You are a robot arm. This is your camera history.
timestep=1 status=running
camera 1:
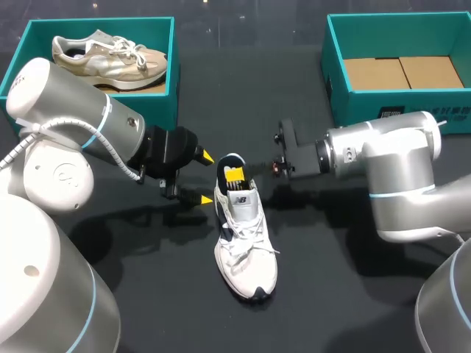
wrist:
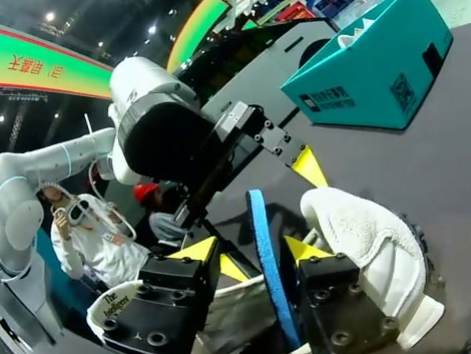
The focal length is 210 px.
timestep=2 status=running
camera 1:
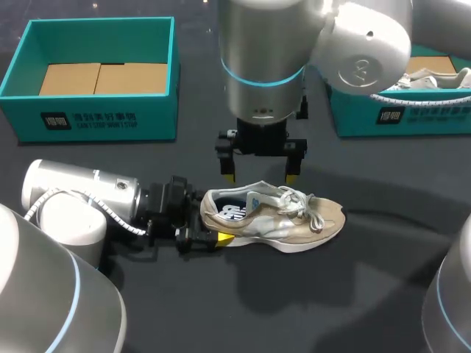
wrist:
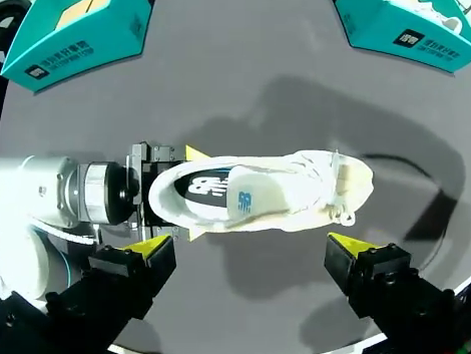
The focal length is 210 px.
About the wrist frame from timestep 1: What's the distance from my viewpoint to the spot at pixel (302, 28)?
Roughly 214.3 centimeters.
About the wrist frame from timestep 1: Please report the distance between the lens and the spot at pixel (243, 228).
Roughly 45.8 centimeters.
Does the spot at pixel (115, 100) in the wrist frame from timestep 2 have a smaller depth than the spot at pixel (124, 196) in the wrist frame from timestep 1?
Yes.
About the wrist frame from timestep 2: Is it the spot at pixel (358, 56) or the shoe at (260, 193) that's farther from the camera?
The spot at pixel (358, 56).
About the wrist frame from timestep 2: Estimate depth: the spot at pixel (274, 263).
Roughly 30.7 centimeters.
